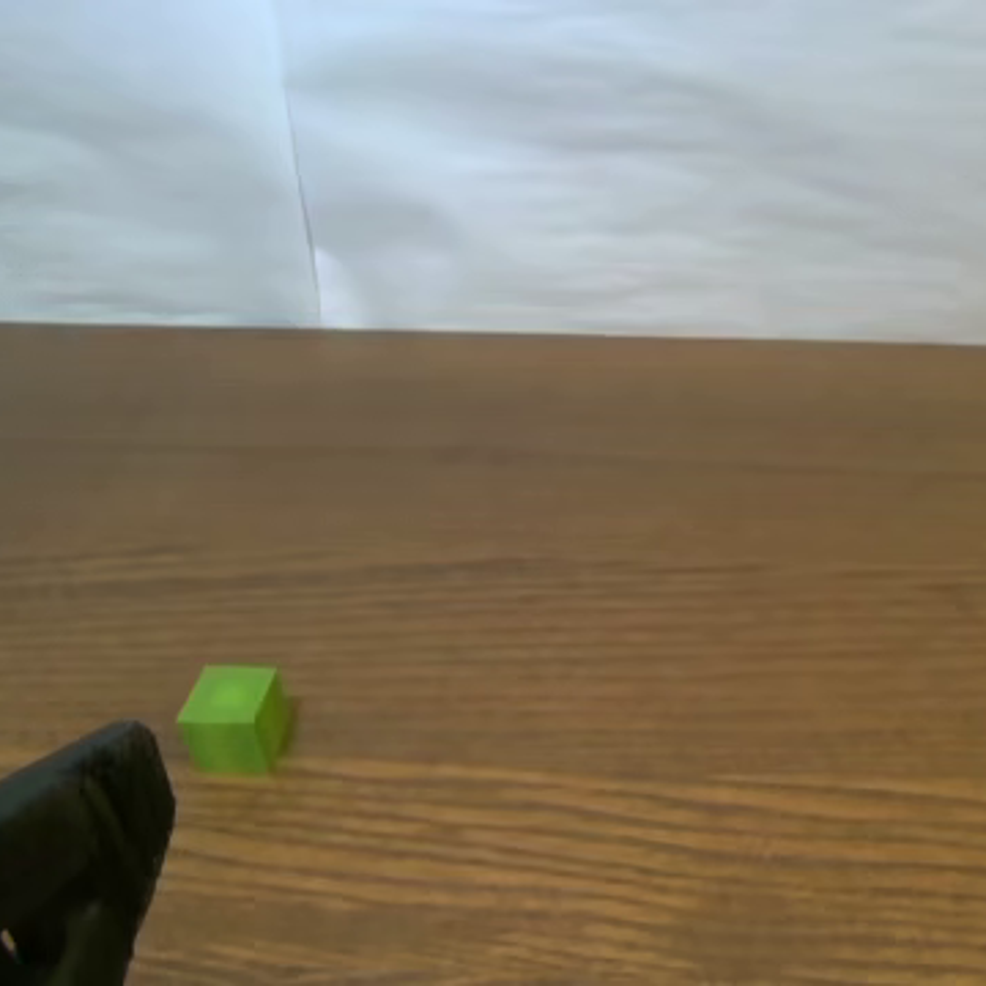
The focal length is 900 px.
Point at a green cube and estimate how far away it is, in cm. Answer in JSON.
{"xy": [236, 708], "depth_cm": 29.8}
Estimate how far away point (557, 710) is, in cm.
33.7
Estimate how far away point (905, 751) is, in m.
0.320
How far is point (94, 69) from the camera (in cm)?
55.9
